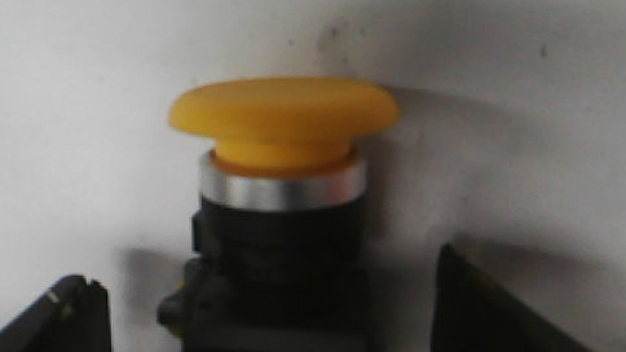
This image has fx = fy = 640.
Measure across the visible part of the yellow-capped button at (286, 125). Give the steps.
True span ≈ 3.5 cm
Edge pixels: (180, 130), (394, 121)
Span in the image = √((394 - 180)² + (130 - 121)²) = 214 px
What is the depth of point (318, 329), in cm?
10.4
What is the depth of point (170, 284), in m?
0.137
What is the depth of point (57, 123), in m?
0.136
